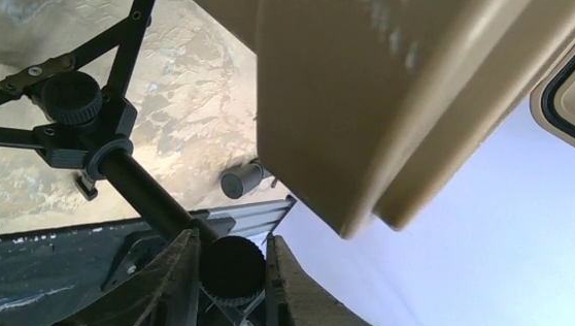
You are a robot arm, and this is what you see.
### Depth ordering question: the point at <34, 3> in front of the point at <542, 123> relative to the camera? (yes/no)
Yes

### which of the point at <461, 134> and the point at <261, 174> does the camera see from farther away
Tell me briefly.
My answer is the point at <261, 174>.

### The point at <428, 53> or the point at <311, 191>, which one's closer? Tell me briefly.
Pretty sure it's the point at <428, 53>.

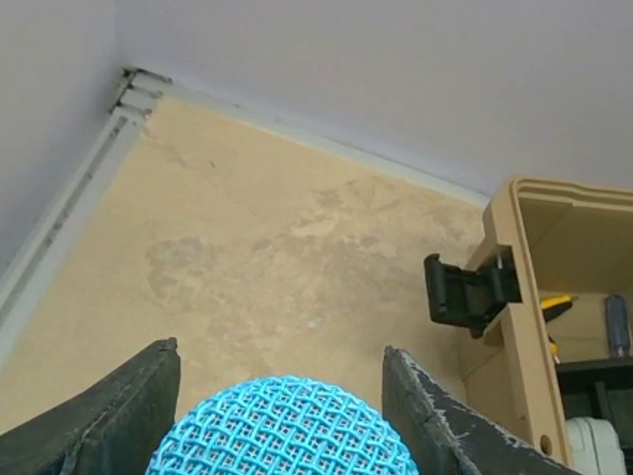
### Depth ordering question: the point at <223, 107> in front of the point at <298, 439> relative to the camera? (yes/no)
No

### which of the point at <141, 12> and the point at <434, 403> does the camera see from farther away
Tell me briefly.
My answer is the point at <141, 12>.

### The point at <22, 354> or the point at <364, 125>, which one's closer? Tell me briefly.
Pretty sure it's the point at <22, 354>.

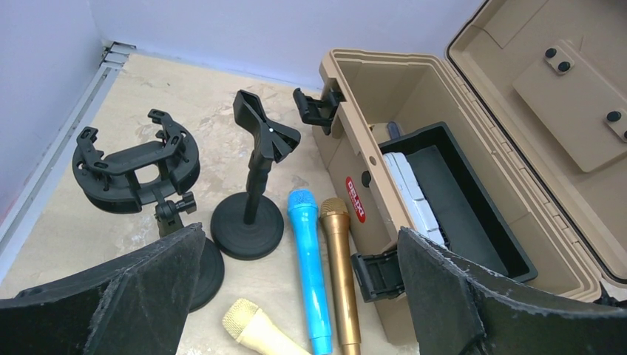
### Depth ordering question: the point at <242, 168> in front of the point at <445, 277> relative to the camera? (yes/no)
No

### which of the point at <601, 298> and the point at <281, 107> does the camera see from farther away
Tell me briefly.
My answer is the point at <281, 107>.

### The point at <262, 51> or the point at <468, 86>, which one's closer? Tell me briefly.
Pretty sure it's the point at <468, 86>.

